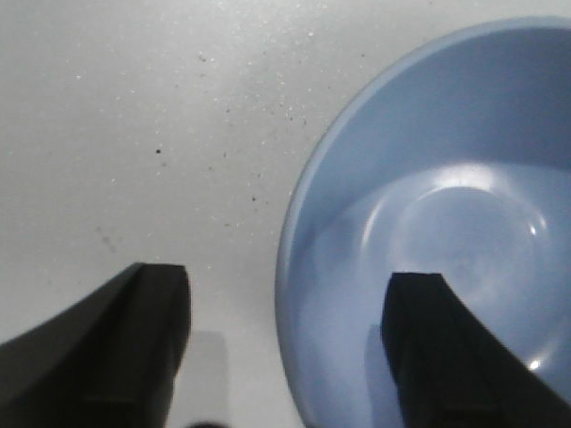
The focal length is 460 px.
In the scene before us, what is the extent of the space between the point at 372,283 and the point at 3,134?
0.145m

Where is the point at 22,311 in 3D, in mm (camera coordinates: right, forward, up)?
(-95, 170, -35)

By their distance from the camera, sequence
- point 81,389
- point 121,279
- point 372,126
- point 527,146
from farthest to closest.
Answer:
point 527,146, point 372,126, point 121,279, point 81,389

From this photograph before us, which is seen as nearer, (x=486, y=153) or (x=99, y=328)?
(x=99, y=328)

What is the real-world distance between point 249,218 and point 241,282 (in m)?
0.024

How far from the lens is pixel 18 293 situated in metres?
0.170

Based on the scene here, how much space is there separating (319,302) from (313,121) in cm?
6.8

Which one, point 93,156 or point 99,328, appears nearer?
point 99,328

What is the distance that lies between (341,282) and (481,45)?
0.085m

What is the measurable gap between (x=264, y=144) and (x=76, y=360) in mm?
110

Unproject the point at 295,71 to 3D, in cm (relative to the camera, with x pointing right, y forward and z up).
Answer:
(0.4, 17.1, 5.3)

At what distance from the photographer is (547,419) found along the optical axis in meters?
0.070

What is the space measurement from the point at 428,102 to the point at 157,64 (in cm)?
9.9

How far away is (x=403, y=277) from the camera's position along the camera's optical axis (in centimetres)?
10.8

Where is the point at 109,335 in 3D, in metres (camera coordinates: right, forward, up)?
(-0.032, 0.087, -0.022)

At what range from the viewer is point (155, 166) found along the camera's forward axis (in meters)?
0.171

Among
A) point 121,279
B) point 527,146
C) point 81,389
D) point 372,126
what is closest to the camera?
point 81,389

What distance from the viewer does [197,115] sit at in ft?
0.560

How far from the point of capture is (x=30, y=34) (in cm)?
17.0

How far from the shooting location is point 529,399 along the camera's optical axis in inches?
2.92

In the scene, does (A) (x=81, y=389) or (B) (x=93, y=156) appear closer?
(A) (x=81, y=389)

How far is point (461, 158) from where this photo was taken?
0.160 metres

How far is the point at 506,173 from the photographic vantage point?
162mm
